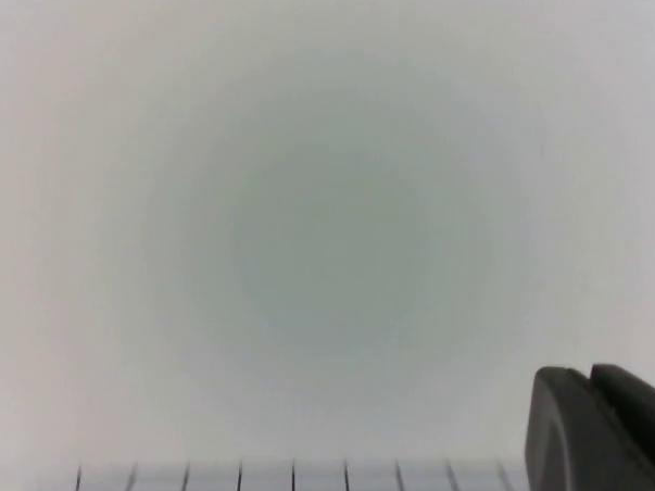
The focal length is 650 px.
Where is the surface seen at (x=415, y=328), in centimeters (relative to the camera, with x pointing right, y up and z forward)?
(6.9, -6.5, 51.3)

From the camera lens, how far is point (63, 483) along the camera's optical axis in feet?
1.762

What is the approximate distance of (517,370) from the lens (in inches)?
20.75

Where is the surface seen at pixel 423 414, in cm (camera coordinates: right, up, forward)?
(7.8, -13.7, 53.3)

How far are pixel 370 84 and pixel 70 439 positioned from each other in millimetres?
362

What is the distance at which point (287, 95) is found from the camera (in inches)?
17.92

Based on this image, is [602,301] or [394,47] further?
[602,301]

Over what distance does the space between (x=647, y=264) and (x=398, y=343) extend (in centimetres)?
19.9

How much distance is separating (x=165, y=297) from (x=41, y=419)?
144mm

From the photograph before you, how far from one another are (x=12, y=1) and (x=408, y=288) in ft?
1.106

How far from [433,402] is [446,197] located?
0.170m

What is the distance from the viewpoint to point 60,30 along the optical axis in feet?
1.432

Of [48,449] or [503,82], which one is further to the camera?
[48,449]

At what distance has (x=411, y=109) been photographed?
1.514ft

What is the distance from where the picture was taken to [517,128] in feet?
1.539

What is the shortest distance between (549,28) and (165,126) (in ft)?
0.886

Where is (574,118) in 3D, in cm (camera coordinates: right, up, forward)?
(17.4, 9.0, 46.9)

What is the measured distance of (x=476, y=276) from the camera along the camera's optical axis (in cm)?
50.3

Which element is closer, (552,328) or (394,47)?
(394,47)

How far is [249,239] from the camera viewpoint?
486mm

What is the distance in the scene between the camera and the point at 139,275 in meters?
0.490
